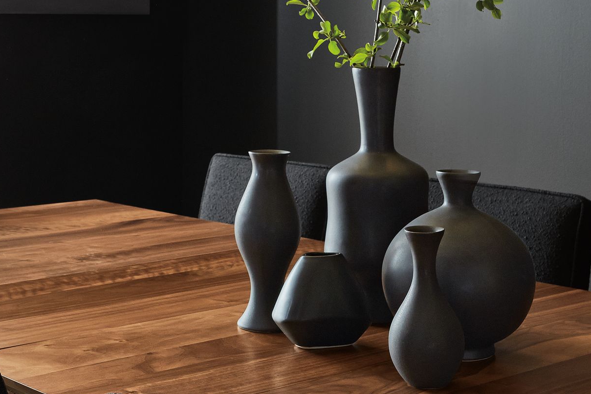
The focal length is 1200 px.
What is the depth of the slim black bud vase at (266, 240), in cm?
172.5
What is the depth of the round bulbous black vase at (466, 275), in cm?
152.2
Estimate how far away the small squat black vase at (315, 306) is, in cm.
161.5
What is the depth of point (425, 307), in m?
1.44
